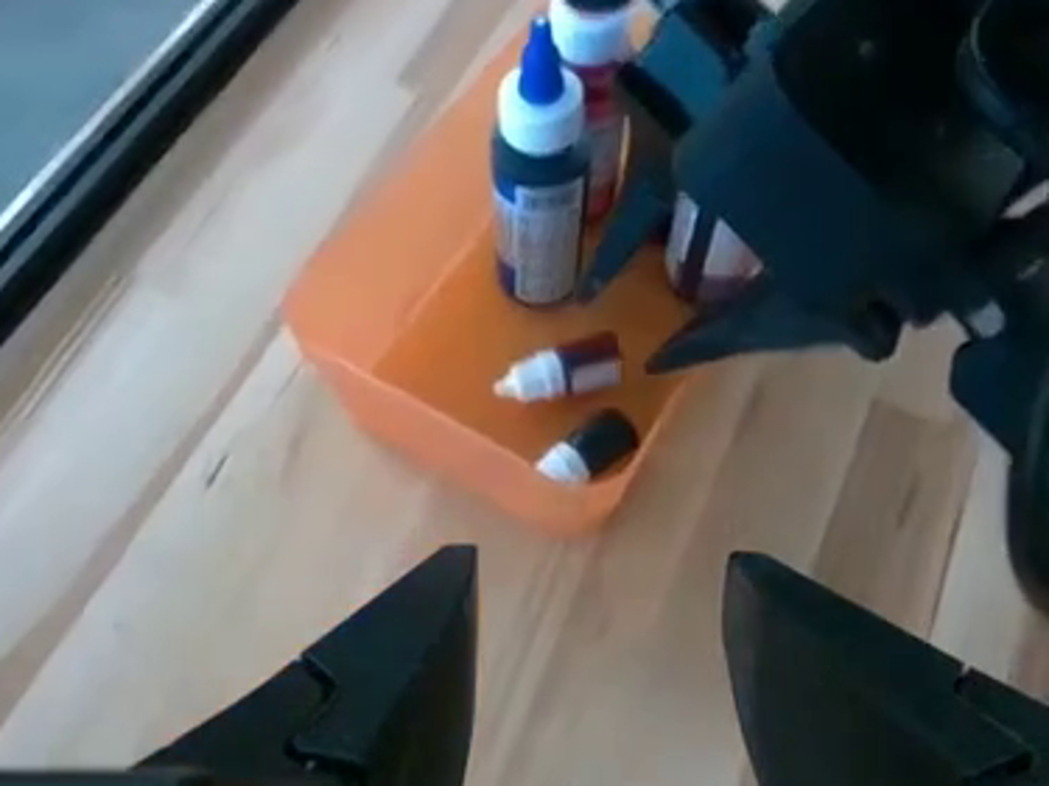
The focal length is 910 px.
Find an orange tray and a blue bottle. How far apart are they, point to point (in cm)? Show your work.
Orange tray: at (407, 323), depth: about 36.0 cm
Blue bottle: at (538, 152), depth: about 29.2 cm
Difference across the image: about 7.0 cm
Depth difference = 36.0 - 29.2 = 6.8 cm
Straight-line distance = sqrt(difference across the image^2 + depth difference^2) = sqrt(7.0^2 + 6.8^2) = 9.8 cm
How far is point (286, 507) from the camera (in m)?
0.327
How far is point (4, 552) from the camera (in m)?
0.317
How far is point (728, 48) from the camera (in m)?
0.223
